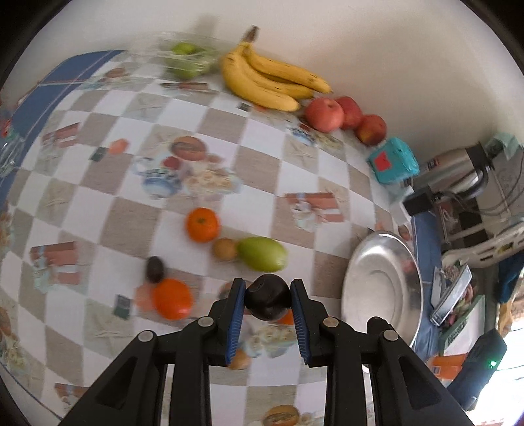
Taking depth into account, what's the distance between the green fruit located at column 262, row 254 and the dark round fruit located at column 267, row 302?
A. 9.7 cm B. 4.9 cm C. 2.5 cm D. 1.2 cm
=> A.
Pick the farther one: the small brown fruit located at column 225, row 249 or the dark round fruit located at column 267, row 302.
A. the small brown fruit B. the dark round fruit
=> A.
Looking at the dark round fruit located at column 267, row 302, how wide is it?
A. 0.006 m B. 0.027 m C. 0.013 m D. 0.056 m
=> B.
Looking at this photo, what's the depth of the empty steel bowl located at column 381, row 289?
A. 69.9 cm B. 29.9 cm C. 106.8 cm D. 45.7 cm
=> B.
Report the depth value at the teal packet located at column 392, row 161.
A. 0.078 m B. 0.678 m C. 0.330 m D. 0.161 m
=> C.
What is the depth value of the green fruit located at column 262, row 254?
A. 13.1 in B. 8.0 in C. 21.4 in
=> B.
